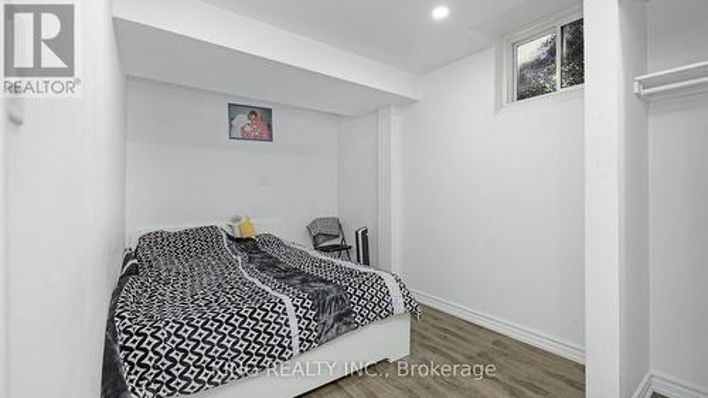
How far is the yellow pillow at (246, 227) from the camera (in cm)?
375.1
